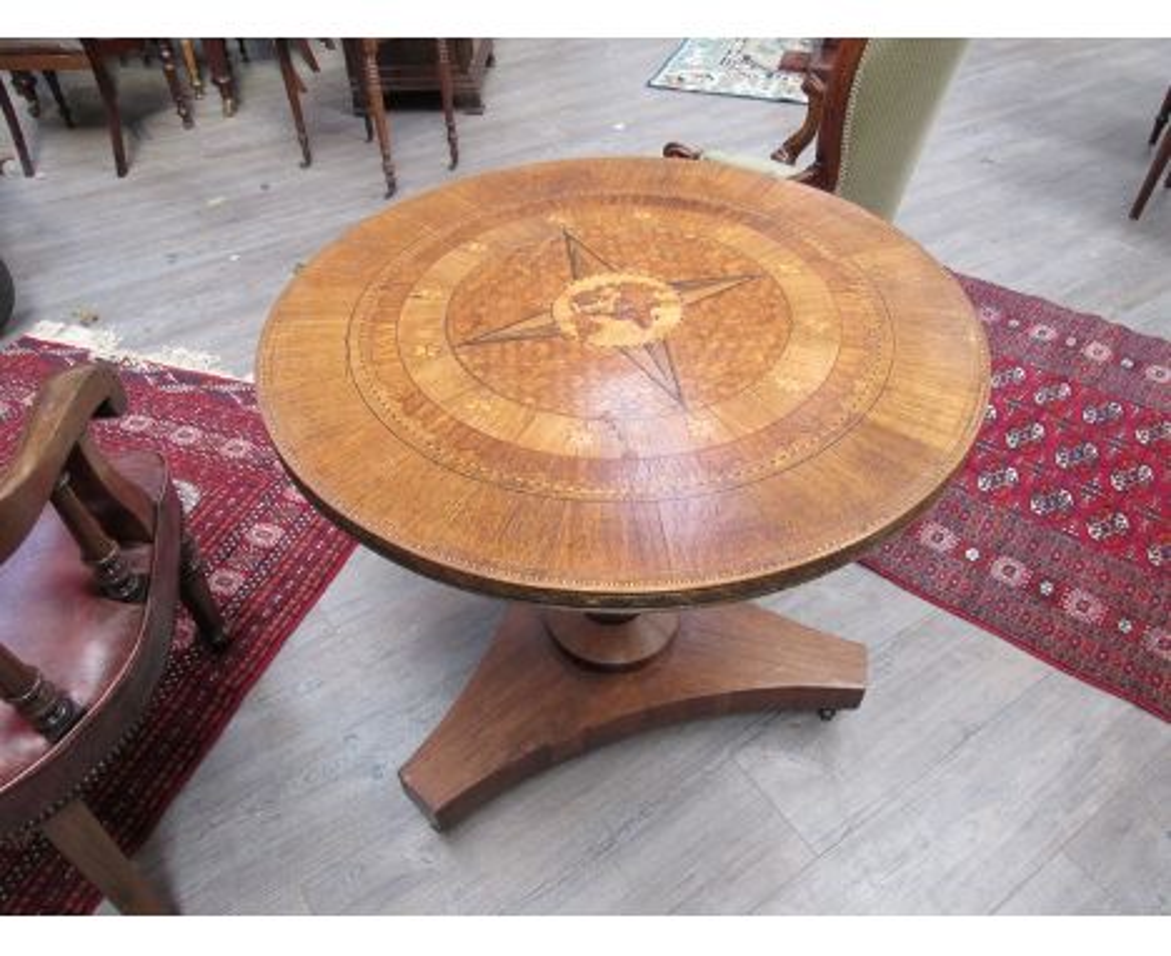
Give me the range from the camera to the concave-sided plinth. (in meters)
~1.71 m
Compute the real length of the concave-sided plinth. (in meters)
~0.76 m
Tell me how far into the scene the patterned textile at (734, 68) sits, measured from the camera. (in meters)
~3.96 m
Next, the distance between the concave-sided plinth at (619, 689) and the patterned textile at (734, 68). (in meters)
~2.93 m
